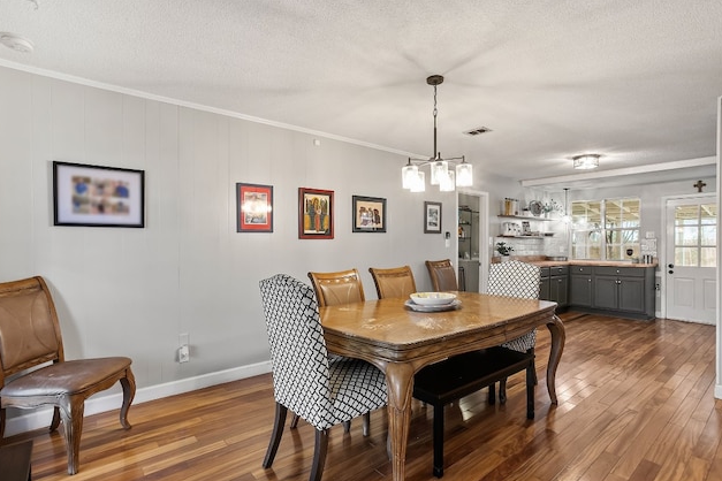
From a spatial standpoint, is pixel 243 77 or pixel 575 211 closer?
pixel 243 77

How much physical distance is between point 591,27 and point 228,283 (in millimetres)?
3015

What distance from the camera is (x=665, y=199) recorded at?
20.2 ft

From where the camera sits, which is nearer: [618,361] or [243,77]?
[243,77]

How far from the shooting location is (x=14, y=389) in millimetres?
2023

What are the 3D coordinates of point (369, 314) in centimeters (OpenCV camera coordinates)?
(5, 45, 238)

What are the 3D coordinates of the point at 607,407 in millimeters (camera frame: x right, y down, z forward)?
(1742, 1185, 2782)

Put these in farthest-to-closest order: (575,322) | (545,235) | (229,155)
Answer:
(545,235) > (575,322) > (229,155)

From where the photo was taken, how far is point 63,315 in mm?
2577

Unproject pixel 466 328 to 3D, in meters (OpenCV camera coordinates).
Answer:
(0.54, 0.45, 2.01)

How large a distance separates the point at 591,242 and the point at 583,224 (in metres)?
0.34

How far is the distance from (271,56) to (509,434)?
8.76 feet

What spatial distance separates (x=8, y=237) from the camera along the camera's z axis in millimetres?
2394

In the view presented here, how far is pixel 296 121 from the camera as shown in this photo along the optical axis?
11.5 feet

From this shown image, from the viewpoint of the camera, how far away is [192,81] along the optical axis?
264cm

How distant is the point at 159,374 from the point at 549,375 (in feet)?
9.52

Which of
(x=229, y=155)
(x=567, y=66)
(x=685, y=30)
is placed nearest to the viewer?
(x=685, y=30)

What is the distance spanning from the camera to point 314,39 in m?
2.09

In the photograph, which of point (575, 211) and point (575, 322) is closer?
point (575, 322)

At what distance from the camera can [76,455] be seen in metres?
2.01

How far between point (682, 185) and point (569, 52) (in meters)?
5.31

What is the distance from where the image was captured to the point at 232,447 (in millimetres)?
2262

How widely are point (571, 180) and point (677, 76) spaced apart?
12.1 ft
